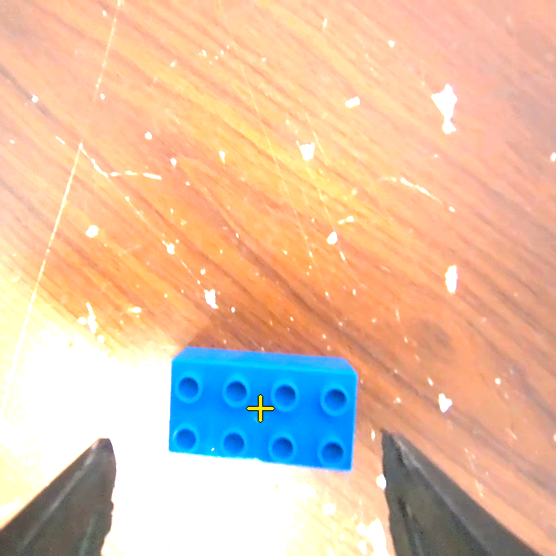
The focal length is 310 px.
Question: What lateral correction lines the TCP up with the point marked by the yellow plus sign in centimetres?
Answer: 0.6cm right

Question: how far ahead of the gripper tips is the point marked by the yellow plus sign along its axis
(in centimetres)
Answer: 1.2cm

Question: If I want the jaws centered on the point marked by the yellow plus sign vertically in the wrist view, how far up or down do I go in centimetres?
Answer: 0.7cm up

